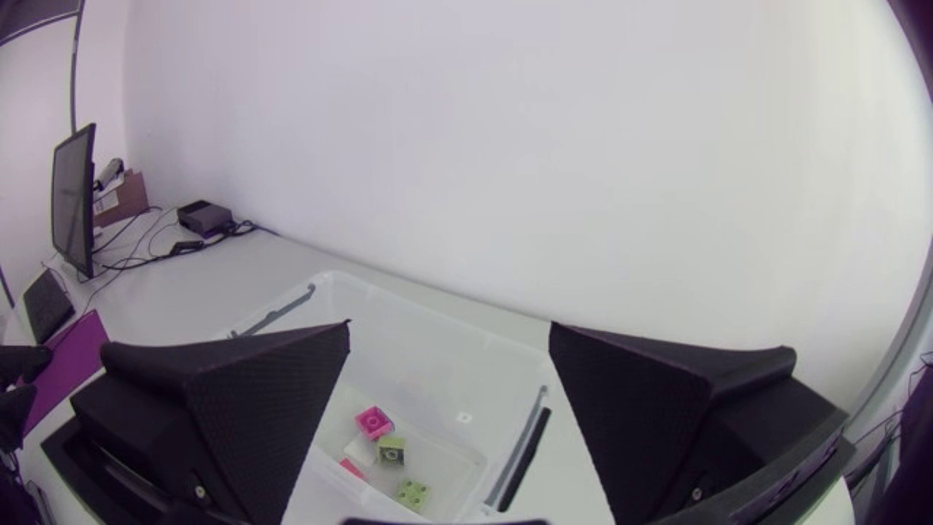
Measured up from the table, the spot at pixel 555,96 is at 394 mm.
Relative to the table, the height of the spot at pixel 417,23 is 509 mm.
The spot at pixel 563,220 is 197 mm above the table.
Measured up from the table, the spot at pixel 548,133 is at 335 mm.
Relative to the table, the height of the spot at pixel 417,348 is 129 mm.
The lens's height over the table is 381 mm.
